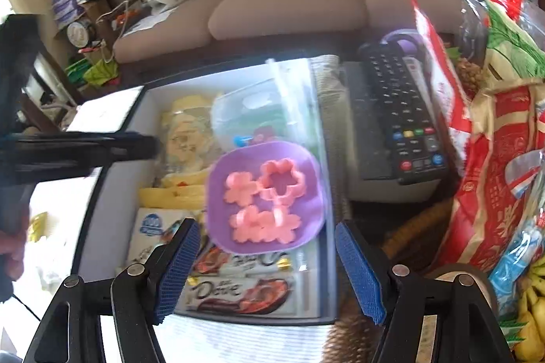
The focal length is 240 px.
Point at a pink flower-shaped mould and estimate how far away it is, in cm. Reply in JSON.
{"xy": [283, 166], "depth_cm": 27.5}
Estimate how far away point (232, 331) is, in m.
0.231
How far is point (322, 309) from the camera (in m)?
0.206
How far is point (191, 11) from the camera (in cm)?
96.7
